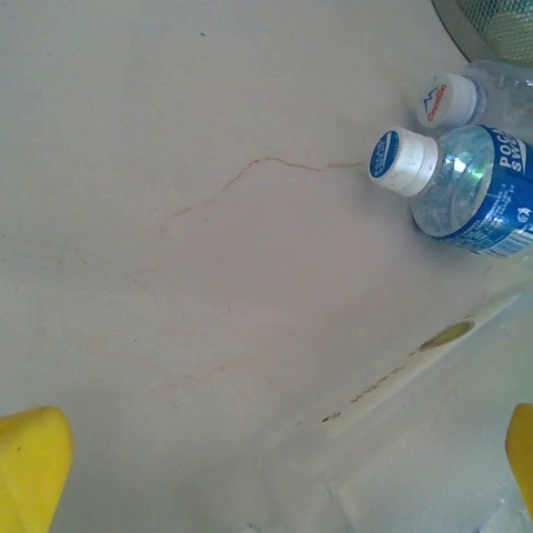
Determine the lateral and vertical displacement of the end effector required to align it with the blue-labelled bottle @ column 491, row 194 in the gripper's own frame. 9.7 cm right and 1.4 cm up should do it.
Determine the lateral and vertical displacement of the end effector required to align it with the blue label @ column 515, row 215 in the gripper's own frame. 11.2 cm right and 0.3 cm up should do it.
How much more must the gripper move forward for its fingers to be level with the blue label @ column 515, row 215? The blue label @ column 515, row 215: 13.2 cm.
